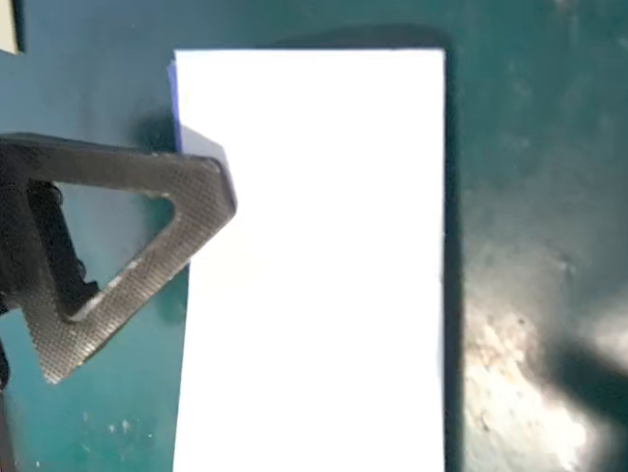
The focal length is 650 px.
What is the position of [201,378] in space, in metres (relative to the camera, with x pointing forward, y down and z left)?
(0.182, 0.036, 0.030)

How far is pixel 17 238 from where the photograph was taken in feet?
0.57

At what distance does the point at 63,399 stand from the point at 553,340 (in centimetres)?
21.3

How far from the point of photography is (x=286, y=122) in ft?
0.45

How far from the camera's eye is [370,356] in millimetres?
133

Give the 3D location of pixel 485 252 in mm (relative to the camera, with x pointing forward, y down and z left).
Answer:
(108, 2, -29)

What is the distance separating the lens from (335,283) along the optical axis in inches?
5.37

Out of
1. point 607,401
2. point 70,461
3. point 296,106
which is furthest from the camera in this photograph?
point 70,461

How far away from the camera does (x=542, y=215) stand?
99 mm

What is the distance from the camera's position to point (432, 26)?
10.6 centimetres

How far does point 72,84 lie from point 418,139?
0.13 metres

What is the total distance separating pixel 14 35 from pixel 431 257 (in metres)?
0.18

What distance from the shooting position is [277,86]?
0.449 feet

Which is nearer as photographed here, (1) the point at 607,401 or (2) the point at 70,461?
(1) the point at 607,401

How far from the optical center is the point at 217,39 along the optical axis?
14.8cm

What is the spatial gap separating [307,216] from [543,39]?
0.06 metres

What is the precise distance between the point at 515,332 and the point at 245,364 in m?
0.08

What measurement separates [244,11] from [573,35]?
74mm

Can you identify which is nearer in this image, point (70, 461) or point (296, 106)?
point (296, 106)

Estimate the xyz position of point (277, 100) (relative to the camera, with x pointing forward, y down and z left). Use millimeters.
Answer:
(138, -27, 7)

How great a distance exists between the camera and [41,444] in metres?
0.29

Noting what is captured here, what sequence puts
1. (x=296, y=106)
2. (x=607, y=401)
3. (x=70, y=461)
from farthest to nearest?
(x=70, y=461), (x=296, y=106), (x=607, y=401)
